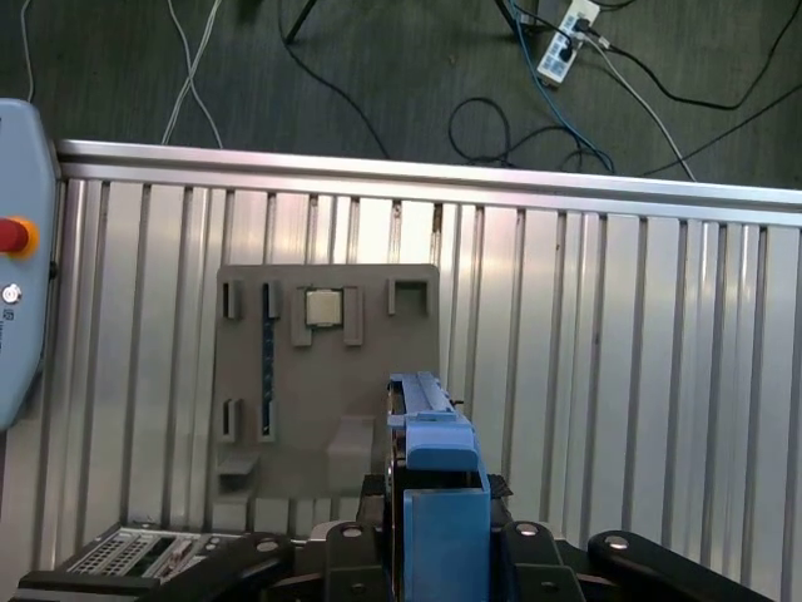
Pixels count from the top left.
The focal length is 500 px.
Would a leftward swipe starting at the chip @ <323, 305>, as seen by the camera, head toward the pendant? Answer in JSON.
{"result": "yes"}
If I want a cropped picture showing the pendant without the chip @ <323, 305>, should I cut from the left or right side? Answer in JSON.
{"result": "right"}
